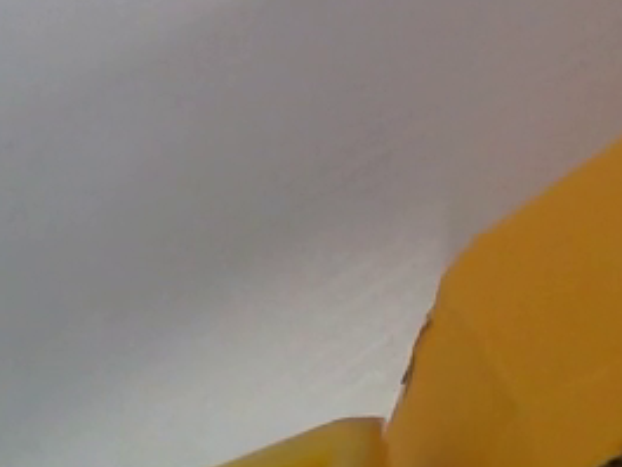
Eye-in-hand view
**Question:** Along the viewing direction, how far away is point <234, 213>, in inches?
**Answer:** 8.4 in.

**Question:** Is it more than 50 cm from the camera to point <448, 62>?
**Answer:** Nope.

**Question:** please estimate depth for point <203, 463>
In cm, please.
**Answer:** 21.4 cm.

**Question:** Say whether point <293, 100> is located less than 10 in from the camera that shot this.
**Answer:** Yep.

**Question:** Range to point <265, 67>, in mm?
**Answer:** 211 mm.

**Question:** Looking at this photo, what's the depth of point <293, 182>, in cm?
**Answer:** 21.1 cm.

